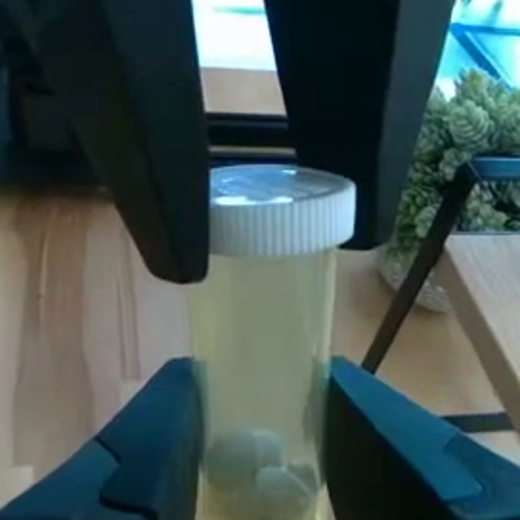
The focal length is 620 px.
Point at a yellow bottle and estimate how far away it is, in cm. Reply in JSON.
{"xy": [281, 213], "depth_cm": 7.9}
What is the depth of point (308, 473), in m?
0.10
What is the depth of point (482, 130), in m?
0.32
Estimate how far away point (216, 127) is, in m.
0.49
